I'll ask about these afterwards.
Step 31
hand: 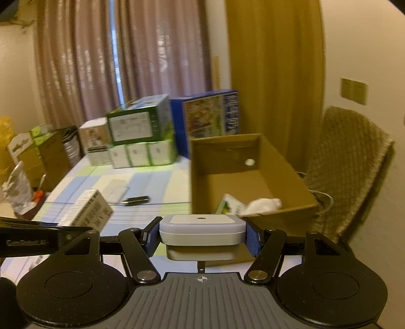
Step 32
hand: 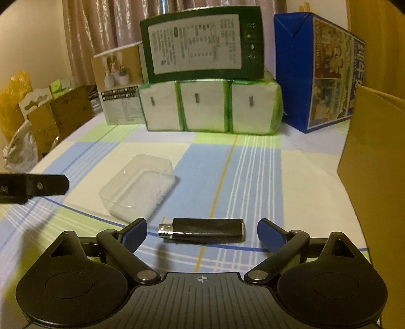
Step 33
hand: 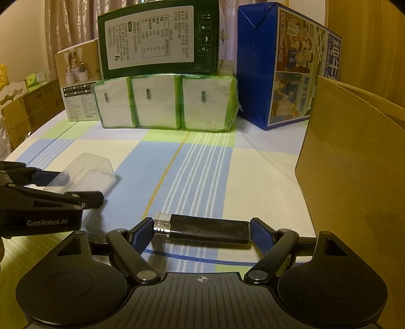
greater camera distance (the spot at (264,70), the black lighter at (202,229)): the spot at (264,70)
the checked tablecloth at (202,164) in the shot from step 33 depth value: 24.3 centimetres
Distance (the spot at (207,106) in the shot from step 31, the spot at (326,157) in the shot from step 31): 59.4 centimetres
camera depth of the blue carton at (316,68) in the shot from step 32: 24.0 centimetres
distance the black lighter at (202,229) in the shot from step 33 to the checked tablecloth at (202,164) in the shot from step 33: 11.7 centimetres
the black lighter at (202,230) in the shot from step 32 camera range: 16.9 centimetres
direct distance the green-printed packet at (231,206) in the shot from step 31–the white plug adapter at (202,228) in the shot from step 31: 31.1 centimetres
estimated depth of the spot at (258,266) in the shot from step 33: 6.4 centimetres
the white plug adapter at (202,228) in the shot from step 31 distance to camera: 11.0 centimetres
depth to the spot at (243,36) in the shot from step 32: 22.4 centimetres
